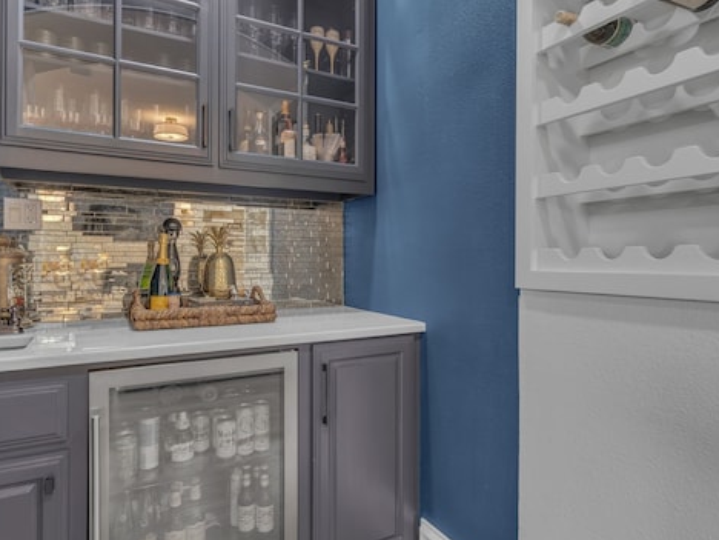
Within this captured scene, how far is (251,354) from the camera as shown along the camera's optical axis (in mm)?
1410

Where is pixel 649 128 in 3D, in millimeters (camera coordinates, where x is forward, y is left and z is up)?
(1091, -653, 321)

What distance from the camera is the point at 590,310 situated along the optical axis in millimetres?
1155

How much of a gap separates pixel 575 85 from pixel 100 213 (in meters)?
1.66

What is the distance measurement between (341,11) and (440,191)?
930 millimetres

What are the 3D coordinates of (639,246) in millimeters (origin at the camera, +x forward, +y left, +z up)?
(1045, -605, 50)

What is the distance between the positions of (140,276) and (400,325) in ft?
3.43

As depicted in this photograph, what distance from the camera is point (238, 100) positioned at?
1727 millimetres

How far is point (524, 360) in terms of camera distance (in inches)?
52.4

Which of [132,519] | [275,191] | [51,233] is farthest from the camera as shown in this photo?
[275,191]

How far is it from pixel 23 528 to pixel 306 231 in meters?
1.48

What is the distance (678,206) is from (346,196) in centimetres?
131

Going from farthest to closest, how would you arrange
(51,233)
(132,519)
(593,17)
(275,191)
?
(275,191) → (51,233) → (132,519) → (593,17)

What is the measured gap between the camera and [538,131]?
1.25 metres

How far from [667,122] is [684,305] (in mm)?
404

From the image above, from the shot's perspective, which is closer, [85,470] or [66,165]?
[85,470]

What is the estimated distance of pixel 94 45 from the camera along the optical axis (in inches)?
58.3

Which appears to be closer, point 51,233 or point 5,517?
point 5,517

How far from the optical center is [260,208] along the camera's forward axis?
2061mm

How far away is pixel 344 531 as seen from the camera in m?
1.57

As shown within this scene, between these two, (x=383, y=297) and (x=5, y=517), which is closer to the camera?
(x=5, y=517)

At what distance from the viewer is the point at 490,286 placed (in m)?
1.46

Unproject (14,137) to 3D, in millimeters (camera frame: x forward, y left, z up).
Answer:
(1331, 1048, 401)
